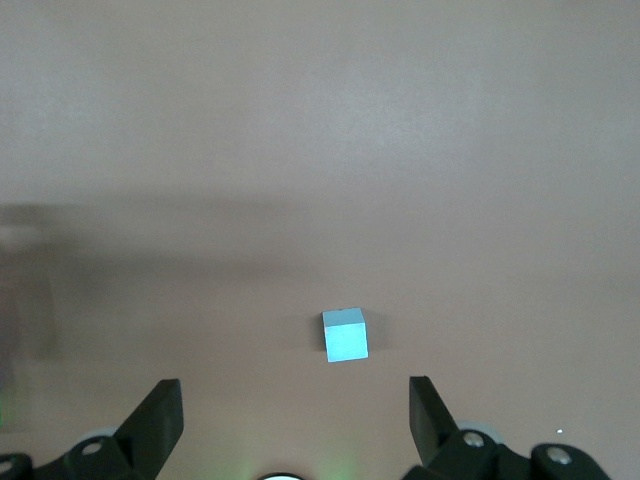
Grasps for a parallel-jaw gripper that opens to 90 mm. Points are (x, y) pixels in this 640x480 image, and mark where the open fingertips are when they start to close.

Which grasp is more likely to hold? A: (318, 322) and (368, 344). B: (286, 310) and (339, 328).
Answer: A

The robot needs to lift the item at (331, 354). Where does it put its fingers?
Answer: [[319, 336], [369, 329]]

